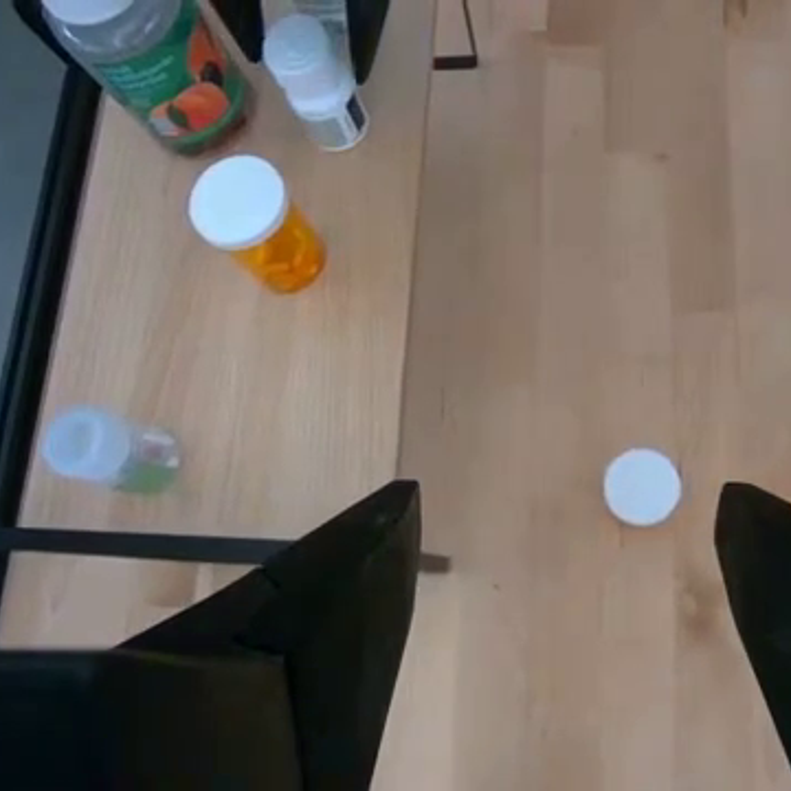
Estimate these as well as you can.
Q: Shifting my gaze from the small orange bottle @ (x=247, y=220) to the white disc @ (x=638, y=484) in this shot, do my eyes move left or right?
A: Right.
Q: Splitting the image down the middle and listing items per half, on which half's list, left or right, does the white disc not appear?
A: Left.
